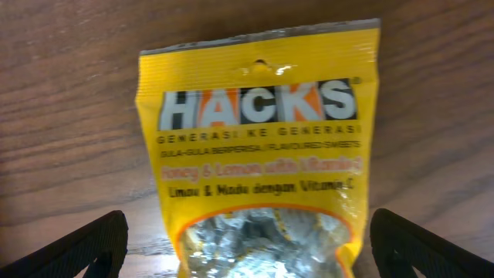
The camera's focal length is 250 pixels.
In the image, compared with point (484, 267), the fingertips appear higher.
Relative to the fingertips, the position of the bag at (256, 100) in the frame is higher.
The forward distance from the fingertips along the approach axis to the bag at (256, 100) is 3.6 cm.
